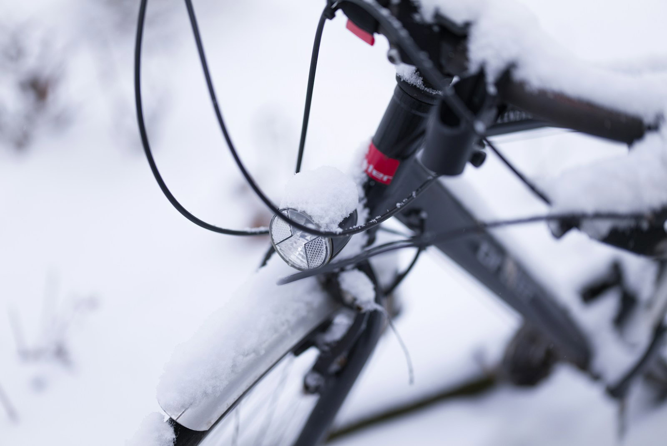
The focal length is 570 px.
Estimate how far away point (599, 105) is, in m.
0.42
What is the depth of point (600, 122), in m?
0.42
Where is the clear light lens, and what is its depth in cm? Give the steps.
Position in the image: (299, 242)
Endpoints: (273, 218), (324, 264)
Size in the image = sqrt((324 - 273)^2 + (264 - 218)^2) = 69 px
True size: about 6.3 cm
Depth = focal length * true size / size in the image = 570 * 6.3 / 69 = 52.0 cm
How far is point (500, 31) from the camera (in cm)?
41.5
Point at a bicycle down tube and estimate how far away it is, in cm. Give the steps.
Position in the image: (454, 218)
Endpoints: (378, 129), (584, 368)
Size in the image = sqrt((584 - 378)^2 + (368 - 129)^2) = 316 px
True size: about 37.8 cm
Depth = focal length * true size / size in the image = 570 * 37.8 / 316 = 68.2 cm
